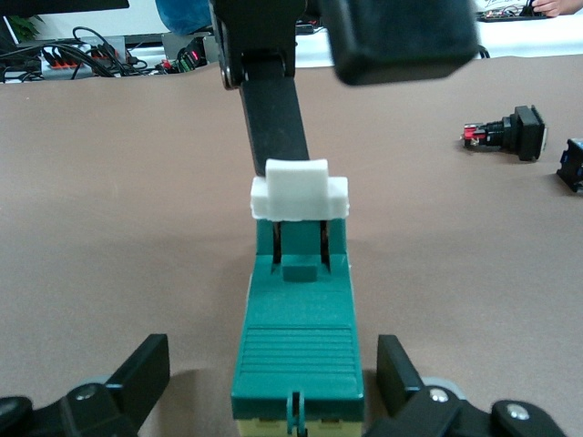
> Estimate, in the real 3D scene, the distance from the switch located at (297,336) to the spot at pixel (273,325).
I get 1.0 cm.
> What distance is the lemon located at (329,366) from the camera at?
There isn't a lemon in this view.
